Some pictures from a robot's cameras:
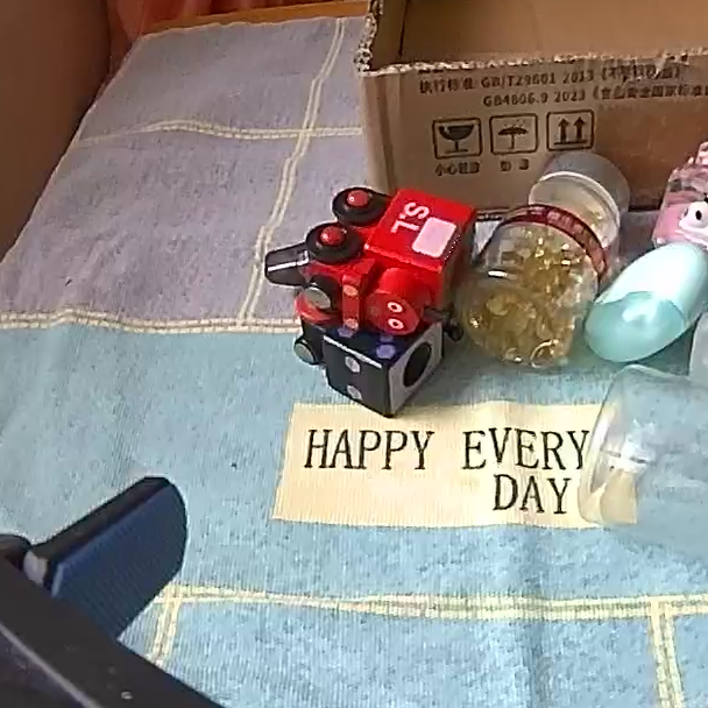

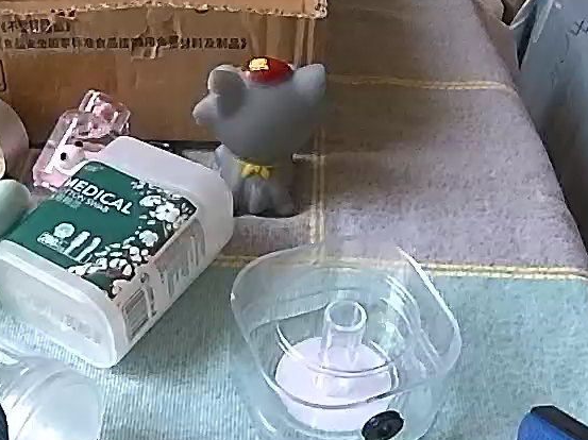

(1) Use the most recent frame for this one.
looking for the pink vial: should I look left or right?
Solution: Left.
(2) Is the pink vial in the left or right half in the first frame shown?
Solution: Right.
